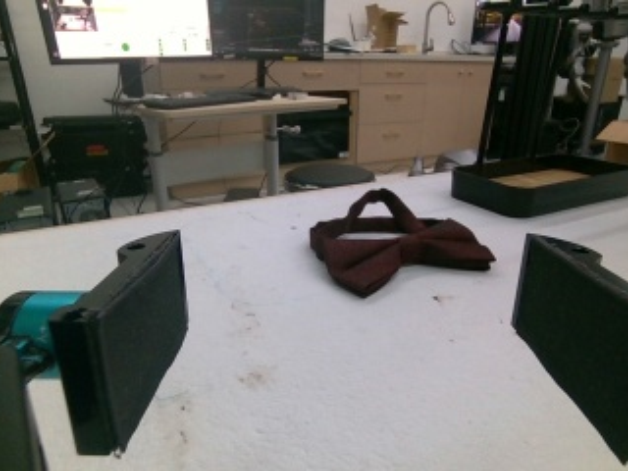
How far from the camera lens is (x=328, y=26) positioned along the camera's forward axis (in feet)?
9.450

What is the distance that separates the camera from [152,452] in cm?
16.0

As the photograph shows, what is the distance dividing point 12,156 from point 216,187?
1203 mm

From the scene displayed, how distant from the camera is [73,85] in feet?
8.478

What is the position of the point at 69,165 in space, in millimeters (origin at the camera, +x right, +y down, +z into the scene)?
(-1395, -397, 2400)

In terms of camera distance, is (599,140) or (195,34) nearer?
(195,34)

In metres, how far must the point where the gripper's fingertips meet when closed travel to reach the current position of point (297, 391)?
0.100

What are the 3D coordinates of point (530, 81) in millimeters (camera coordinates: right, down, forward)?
(1561, -1110, 3073)

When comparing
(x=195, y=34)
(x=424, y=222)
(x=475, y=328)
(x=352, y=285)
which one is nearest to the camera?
(x=475, y=328)

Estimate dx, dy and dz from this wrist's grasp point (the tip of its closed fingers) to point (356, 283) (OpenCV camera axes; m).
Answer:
(0.018, 0.023, 0.154)

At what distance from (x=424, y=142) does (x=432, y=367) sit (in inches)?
127.18

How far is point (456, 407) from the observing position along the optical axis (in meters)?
0.182

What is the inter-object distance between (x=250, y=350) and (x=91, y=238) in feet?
0.705

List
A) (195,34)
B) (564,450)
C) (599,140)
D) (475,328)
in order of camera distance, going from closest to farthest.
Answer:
(564,450)
(475,328)
(195,34)
(599,140)

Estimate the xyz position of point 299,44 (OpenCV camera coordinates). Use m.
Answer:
(-0.067, -0.861, 1.911)

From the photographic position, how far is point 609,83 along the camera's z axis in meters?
3.406

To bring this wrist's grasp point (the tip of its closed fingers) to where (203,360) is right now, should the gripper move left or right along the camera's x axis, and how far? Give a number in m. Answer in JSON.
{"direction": "left", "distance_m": 0.063}

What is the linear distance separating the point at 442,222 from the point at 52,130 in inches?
100.96

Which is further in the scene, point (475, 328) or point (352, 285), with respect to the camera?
point (352, 285)

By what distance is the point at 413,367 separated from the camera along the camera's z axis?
0.206 metres

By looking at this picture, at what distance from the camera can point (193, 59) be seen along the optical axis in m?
1.692

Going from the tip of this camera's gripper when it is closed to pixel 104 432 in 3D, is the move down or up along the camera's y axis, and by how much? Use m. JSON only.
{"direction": "down", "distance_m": 0.023}

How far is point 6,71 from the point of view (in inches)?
97.43

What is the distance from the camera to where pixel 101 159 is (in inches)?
96.14

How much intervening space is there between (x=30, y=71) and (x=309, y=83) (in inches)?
65.52

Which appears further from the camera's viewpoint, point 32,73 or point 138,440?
point 32,73

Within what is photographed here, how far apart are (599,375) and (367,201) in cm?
30.6
